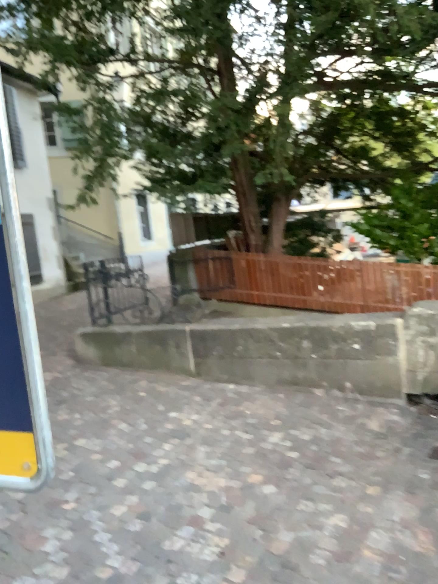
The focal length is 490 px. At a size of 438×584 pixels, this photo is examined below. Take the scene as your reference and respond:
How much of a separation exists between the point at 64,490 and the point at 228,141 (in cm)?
327

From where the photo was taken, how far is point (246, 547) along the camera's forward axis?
95.1 inches

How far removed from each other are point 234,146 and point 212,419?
2518mm

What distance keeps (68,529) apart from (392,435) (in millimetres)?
2310

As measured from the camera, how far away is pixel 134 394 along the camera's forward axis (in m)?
4.92

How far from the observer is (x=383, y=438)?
3590 mm

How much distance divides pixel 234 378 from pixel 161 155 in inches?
92.1

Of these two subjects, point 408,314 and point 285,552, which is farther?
point 408,314

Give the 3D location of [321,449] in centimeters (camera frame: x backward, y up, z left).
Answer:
(-347, -116, -73)

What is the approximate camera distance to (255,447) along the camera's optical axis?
3.59 metres

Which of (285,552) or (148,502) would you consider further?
(148,502)

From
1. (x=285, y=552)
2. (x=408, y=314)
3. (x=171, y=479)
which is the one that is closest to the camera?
(x=285, y=552)

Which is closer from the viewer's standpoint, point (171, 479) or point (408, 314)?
point (171, 479)

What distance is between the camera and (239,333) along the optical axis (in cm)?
489

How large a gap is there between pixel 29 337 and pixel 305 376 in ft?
12.9

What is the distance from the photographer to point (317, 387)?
457 centimetres

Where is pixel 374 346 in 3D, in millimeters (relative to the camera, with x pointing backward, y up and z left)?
(-4270, -531, -1356)

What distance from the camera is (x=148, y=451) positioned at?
11.9 feet

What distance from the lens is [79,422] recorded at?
4312 mm

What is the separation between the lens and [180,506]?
9.35 feet

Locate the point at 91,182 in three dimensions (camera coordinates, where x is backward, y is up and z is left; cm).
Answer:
(-471, 99, 121)

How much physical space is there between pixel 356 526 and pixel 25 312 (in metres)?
2.26

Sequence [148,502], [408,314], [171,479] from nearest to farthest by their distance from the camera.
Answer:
[148,502]
[171,479]
[408,314]
